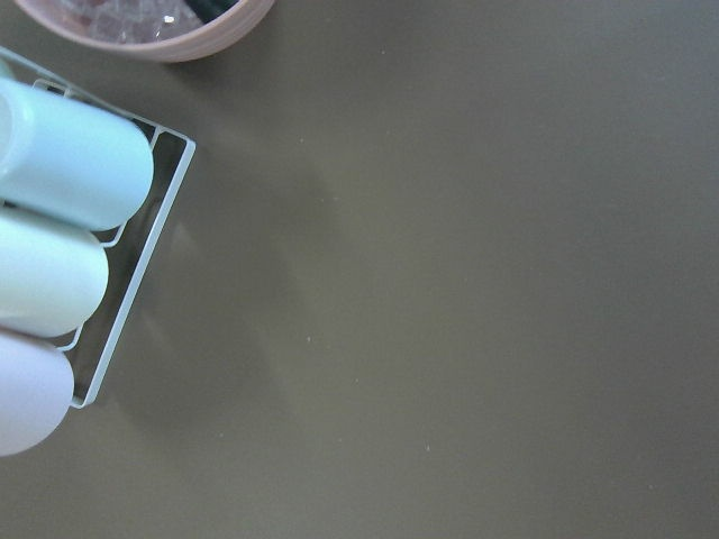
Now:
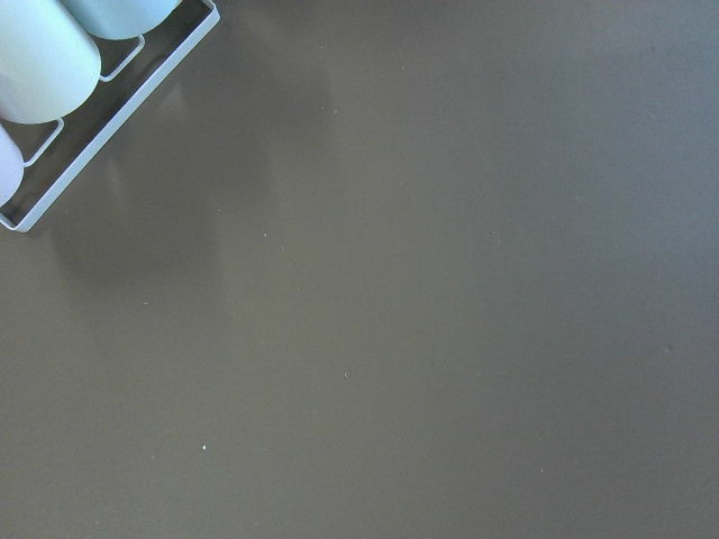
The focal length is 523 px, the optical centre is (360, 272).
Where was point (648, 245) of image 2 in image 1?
[692, 231]
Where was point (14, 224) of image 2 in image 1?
[81, 400]
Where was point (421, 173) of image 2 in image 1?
[438, 232]
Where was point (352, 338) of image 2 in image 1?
[419, 412]
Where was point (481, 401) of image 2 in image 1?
[563, 436]
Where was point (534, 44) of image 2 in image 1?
[513, 61]
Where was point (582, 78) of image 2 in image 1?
[573, 79]
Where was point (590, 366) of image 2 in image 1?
[664, 371]
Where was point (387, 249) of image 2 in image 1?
[426, 317]
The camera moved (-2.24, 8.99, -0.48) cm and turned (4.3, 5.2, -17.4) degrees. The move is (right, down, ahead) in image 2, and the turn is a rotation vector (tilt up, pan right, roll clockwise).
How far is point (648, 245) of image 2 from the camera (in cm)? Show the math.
Same point in image 1: (692, 231)
Lens distortion: small
Without the rotation = (692, 231) rotated by (-4.3, -5.2, 17.4) degrees = (622, 360)
Parallax in y = 360 - 245 = 115 px
Pixels from centre = 360 - 272 = 88 px
Depth = (focal length * move down - pixels from centre * move ahead) / parallax = (523 * 8.99 - 88 * (-0.48)) / 115 = (4701.77 - (-42.24)) / 115 = 4744.01 / 115 = 41.3 cm
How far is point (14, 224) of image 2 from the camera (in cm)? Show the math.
Same point in image 1: (81, 400)
Lens distortion: small
Without the rotation = (81, 400) rotated by (-4.3, -5.2, 17.4) degrees = (-22, 346)
Parallax in y = 346 - 224 = 122 px
Pixels from centre = 346 - 272 = 74 px
Depth = (focal length * move down - pixels from centre * move ahead) / parallax = (523 * 8.99 - 74 * (-0.48)) / 122 = (4701.77 - (-35.52)) / 122 = 4737.29 / 122 = 38.8 cm
